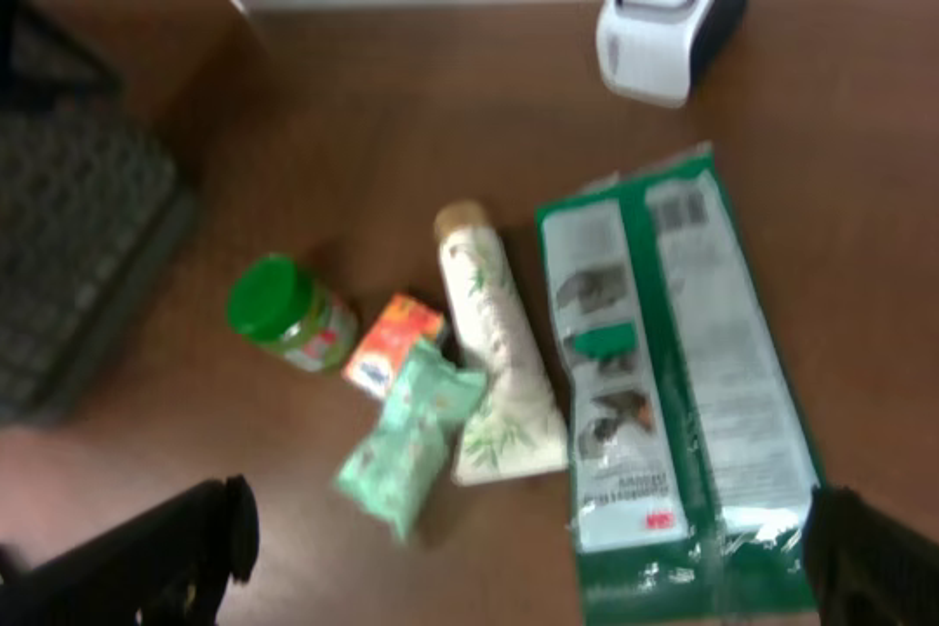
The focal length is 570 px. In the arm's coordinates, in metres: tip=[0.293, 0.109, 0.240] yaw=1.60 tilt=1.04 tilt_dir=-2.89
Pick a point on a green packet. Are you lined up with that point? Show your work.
Green packet: at (696, 472)
Spot straight below the gripper: (688, 622)
Error right in the picture ≈ 0.017 m
Error up in the picture ≈ 0.072 m
Picture right, in the arm's axes = (cos(yaw), sin(yaw)) = (cos(1.60), sin(1.60)) = (-0.029, 1.000)
Picture up, in the arm's axes = (-sin(yaw), cos(yaw)) = (-1.000, -0.029)
Move = error right × picture right + error up × picture up = 0.017 × (-0.029, 1.000) + 0.072 × (-1.000, -0.029) = (-0.072, 0.015) m
New position = tip + move = (0.293, 0.109) + (-0.072, 0.015) = (0.221, 0.124) m
Distance to move = √((-0.072)² + 0.015²) = 0.074 m
Lined up (within 0.02 m)? 0.074 ≥ 0.02, so no
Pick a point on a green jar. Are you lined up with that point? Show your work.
Green jar: at (286, 313)
Spot straight below the gripper: (688, 622)
Error right in the picture ≈ -0.246 m
Error up in the picture ≈ 0.197 m
Picture right, in the arm's axes = (cos(yaw), sin(yaw)) = (cos(1.60), sin(1.60)) = (-0.029, 1.000)
Picture up, in the arm's axes = (-sin(yaw), cos(yaw)) = (-1.000, -0.029)
Move = error right × picture right + error up × picture up = -0.246 × (-0.029, 1.000) + 0.197 × (-1.000, -0.029) = (-0.190, -0.252) m
New position = tip + move = (0.293, 0.109) + (-0.190, -0.252) = (0.103, -0.143) m
Distance to move = √((-0.190)² + (-0.252)²) = 0.316 m
Lined up (within 0.02 m)? 0.316 ≥ 0.02, so no
